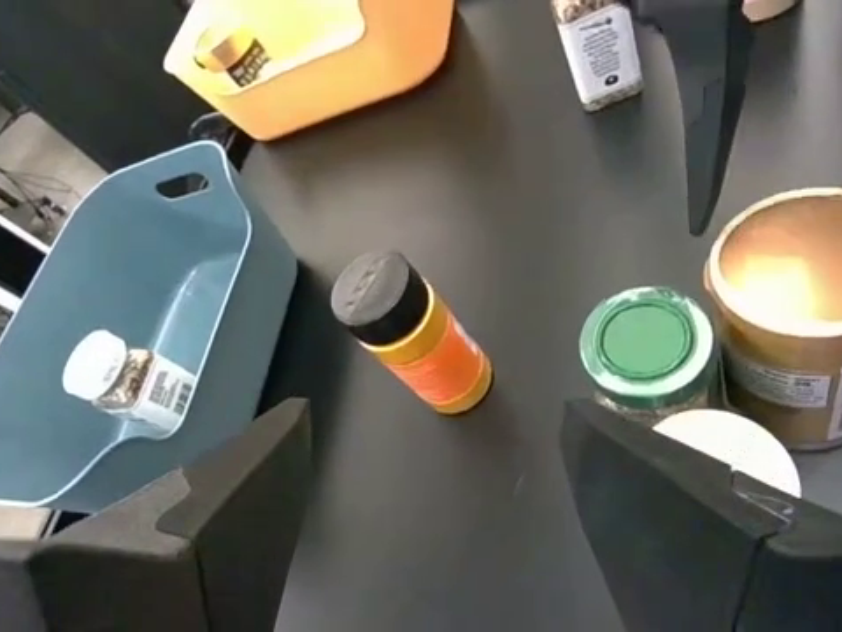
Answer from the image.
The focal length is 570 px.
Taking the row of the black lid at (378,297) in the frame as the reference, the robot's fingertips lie below it.
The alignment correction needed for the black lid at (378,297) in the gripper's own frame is 0.6 inches to the left and 1.0 inches down.
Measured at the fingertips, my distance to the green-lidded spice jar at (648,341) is 4.8 inches.
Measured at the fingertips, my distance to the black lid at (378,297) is 6.5 inches.
